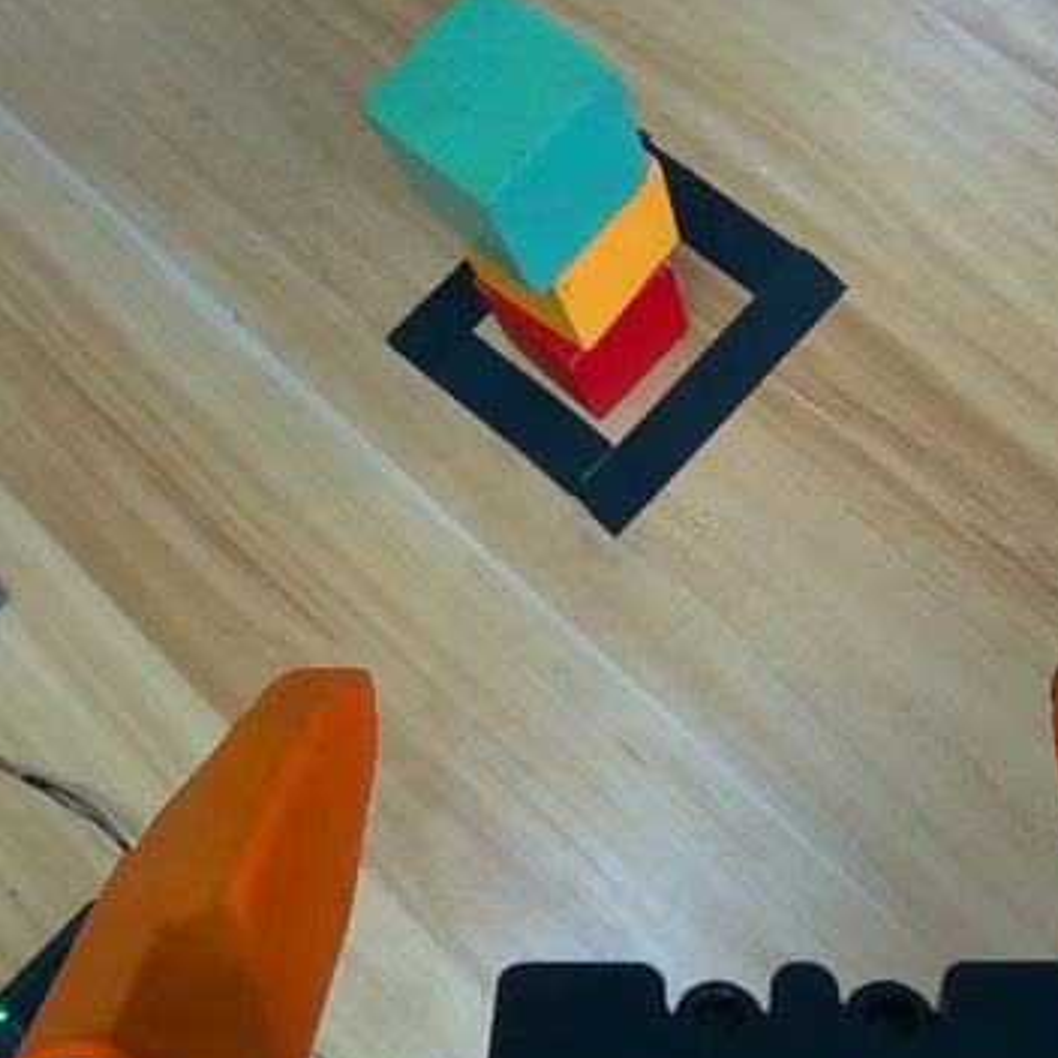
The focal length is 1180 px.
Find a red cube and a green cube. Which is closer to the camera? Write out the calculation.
Red cube: pixel (599, 374), depth ~ 33.1 cm
Green cube: pixel (506, 121), depth ~ 24.2 cm
Depths: 24.2 < 33.1
Answer: green cube
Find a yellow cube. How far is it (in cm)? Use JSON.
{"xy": [593, 293], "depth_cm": 29.3}
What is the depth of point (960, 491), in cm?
33.3
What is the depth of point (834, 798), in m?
0.322
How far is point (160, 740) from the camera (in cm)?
35.6
